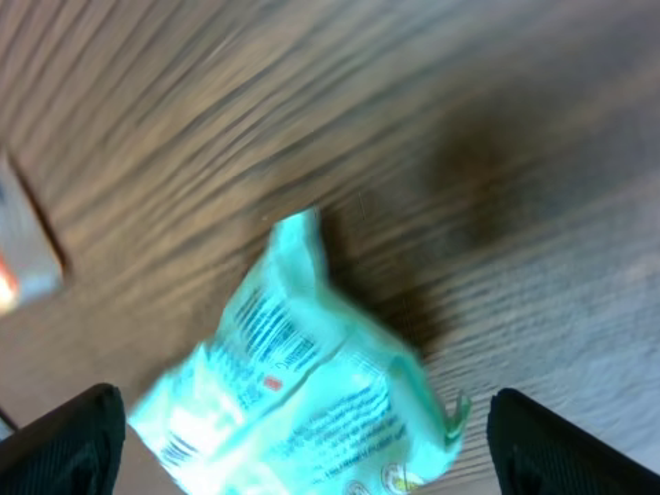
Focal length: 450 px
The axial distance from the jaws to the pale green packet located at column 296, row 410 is 0.027 m.
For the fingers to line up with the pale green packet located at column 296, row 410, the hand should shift 0.004 m left.
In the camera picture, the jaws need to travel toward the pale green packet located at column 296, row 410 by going down.
